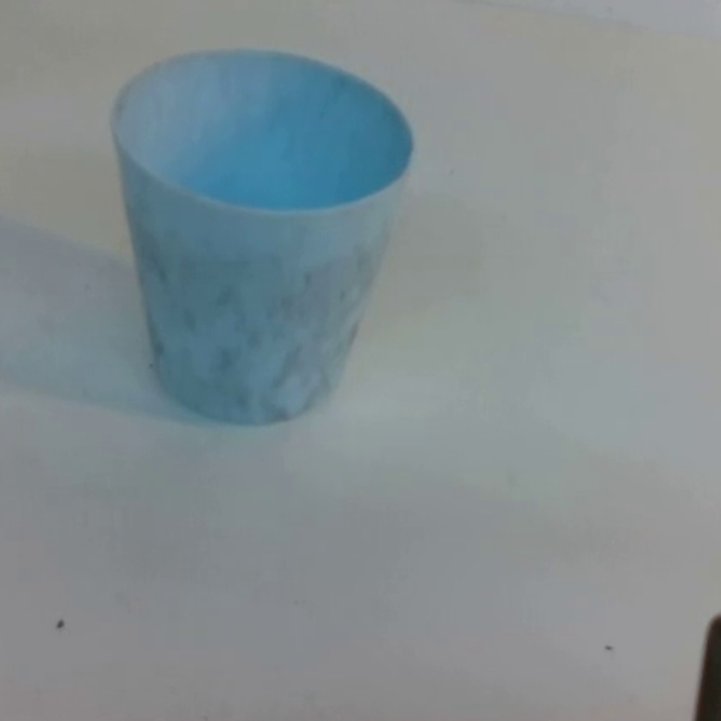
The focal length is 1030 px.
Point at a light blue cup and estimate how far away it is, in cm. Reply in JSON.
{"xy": [262, 228], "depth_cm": 23.5}
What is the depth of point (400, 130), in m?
0.262
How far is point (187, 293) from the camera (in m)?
0.256
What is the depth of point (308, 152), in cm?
28.0
